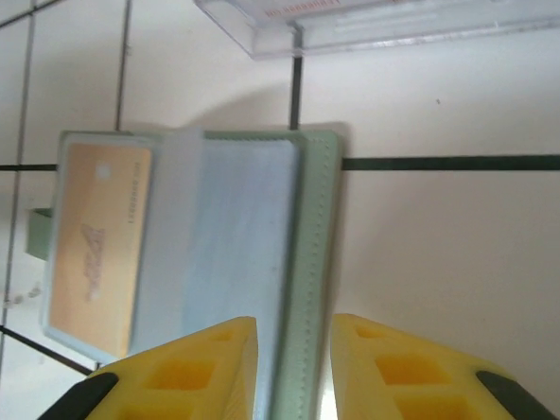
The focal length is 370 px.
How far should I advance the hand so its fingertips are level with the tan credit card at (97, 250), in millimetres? 64 millimetres
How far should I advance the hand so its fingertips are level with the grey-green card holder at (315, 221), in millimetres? 31 millimetres
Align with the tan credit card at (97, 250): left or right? Left
